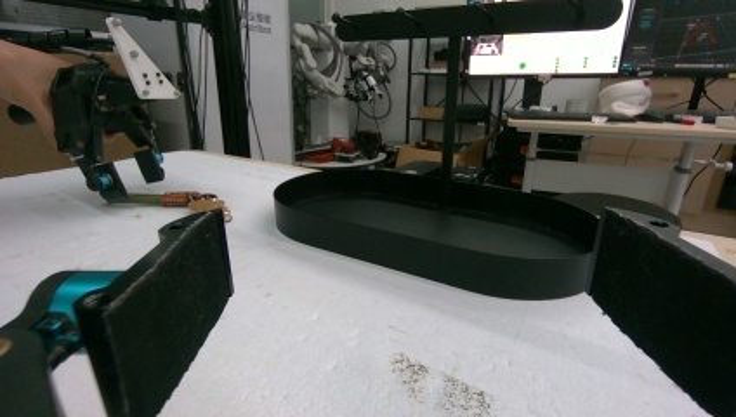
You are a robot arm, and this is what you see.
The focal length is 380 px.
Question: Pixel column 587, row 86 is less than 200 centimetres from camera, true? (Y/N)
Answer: N.

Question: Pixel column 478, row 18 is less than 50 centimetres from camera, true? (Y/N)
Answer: Y.

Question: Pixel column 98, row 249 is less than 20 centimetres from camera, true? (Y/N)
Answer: N.

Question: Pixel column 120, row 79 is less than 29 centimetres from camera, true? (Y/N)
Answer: N.

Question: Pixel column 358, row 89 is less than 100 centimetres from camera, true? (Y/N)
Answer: N.

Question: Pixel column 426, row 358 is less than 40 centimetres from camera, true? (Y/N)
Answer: Y.

